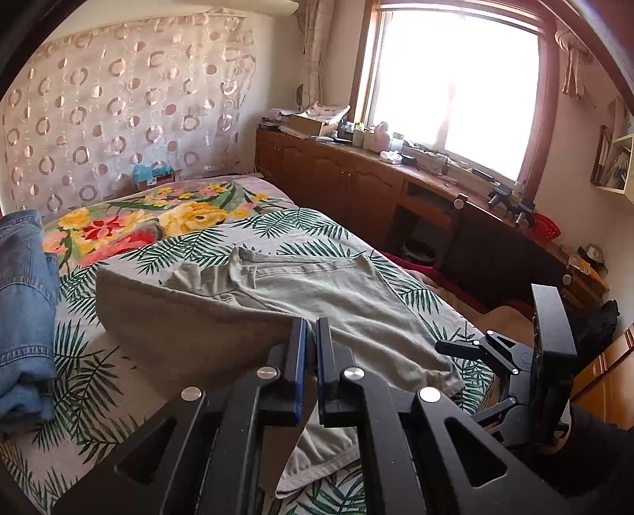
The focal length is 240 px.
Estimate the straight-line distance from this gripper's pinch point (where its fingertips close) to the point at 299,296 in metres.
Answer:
0.163

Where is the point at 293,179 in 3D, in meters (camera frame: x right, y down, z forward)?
(-0.139, -0.689, 1.854)

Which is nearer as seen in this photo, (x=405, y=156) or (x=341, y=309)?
(x=341, y=309)

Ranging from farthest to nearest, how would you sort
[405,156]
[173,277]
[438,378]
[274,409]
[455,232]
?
[405,156]
[455,232]
[173,277]
[438,378]
[274,409]

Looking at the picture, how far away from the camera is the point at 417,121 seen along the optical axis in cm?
142.2

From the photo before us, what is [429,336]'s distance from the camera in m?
0.269

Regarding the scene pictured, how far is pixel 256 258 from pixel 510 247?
2.196 ft

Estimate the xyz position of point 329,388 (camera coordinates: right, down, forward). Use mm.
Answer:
(6, 39, 73)

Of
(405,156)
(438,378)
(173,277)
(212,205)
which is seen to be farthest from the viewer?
(405,156)

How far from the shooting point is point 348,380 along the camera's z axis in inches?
2.88

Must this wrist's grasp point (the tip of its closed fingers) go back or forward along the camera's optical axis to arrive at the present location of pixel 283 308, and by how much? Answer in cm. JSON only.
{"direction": "forward", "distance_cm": 13.6}

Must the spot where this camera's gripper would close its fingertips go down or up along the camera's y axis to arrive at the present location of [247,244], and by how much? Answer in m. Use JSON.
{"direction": "up", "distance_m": 0.069}

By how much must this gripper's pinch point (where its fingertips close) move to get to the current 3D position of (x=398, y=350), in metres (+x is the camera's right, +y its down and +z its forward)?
(0.097, 0.057, 0.115)

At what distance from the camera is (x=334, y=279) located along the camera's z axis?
1.099ft

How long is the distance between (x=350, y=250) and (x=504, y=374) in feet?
0.973

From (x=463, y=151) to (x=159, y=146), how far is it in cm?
220.0

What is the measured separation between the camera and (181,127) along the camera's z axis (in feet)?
4.963

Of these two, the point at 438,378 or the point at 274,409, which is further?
the point at 438,378

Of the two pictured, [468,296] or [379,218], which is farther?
[379,218]

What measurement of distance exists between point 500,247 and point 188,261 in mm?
759

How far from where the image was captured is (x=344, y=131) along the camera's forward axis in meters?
1.678

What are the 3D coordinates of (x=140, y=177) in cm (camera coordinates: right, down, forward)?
(-127.0, -66.7, 142.3)

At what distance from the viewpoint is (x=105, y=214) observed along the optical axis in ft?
2.823

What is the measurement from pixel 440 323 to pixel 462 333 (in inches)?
1.49

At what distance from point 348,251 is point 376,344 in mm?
191

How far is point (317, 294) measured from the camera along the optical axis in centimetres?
29.9

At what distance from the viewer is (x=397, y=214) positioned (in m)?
1.325
